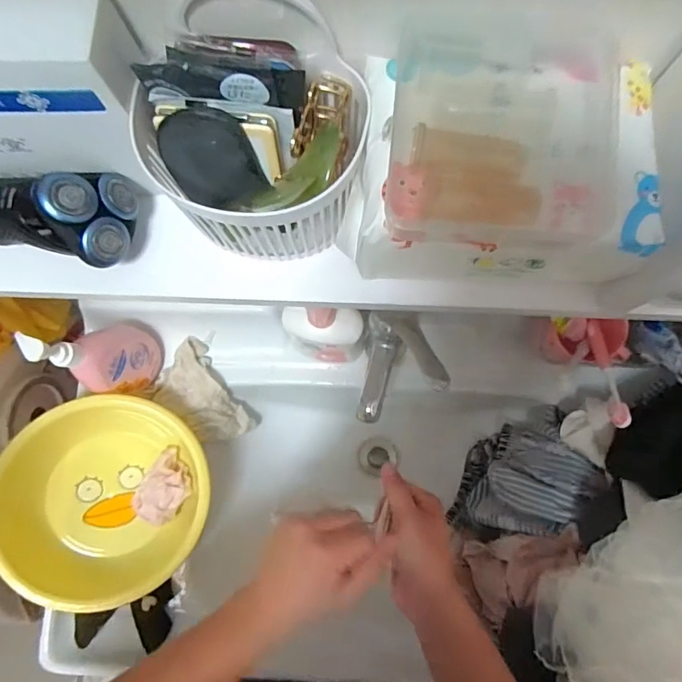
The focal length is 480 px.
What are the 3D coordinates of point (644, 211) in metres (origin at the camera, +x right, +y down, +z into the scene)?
(0.143, -0.061, 0.227)

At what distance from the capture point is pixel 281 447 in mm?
764

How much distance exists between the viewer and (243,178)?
265 millimetres

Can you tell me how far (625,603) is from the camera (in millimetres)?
424

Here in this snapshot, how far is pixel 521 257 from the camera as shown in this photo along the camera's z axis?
25.8 cm

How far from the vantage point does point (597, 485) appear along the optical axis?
21.20 inches

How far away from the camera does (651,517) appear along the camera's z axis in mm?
428

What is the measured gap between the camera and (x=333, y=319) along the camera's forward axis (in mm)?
549

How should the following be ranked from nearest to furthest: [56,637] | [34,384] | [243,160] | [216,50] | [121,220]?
[216,50]
[243,160]
[121,220]
[56,637]
[34,384]

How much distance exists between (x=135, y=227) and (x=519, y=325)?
510mm

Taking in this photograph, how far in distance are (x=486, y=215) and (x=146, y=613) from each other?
0.591 meters

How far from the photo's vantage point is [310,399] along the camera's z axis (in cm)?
78.8

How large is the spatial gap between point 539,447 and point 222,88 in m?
0.546

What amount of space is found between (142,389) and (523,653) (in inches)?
21.30

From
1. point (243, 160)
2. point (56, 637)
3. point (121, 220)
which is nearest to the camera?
point (243, 160)

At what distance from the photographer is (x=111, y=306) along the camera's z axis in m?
0.631

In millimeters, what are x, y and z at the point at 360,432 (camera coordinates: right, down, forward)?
(32, 147, 770)

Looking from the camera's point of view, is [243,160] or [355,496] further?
[355,496]

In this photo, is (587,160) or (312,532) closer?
(587,160)

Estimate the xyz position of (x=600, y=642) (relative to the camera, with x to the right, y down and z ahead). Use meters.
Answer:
(0.227, 0.265, 0.422)

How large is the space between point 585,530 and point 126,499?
1.786ft

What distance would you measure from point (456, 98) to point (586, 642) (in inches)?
18.31

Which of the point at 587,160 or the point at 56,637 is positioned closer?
the point at 587,160
